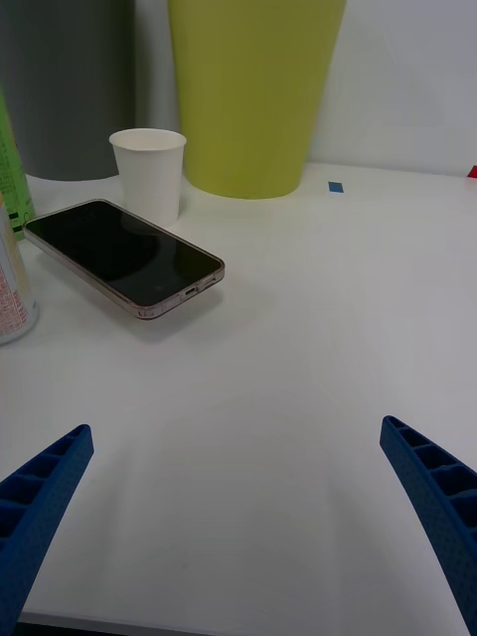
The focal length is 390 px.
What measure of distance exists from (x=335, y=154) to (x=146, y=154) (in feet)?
1.217

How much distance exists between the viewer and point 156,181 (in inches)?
14.47

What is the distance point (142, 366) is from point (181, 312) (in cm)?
6.1

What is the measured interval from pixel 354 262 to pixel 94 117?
0.347 m

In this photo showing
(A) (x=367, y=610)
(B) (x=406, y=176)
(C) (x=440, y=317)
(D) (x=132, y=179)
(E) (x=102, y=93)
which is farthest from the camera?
(B) (x=406, y=176)

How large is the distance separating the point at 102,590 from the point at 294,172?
0.466 metres

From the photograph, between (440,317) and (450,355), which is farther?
(440,317)

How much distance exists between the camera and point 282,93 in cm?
40.6

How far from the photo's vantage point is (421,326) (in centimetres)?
30.7

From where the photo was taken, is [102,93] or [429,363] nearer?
[429,363]

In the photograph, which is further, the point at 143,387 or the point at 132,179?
the point at 132,179

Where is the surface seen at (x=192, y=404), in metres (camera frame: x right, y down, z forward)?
(-0.027, 0.051, 0.232)

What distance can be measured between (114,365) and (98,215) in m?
0.150

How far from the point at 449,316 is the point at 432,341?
0.141 feet

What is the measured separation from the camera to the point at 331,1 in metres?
0.365

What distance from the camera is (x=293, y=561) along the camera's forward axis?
17.0 centimetres

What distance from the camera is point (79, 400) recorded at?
228 mm

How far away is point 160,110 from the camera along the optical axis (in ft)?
1.882

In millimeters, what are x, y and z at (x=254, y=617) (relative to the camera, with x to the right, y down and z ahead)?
(7, 119, 153)

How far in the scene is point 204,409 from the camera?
9.05 inches

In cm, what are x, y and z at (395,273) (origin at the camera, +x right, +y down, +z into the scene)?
(14.9, -4.3, 36.7)

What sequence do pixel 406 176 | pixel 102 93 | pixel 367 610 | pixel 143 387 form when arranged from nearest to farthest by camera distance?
pixel 367 610, pixel 143 387, pixel 102 93, pixel 406 176

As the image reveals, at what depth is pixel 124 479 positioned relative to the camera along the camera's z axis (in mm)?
193
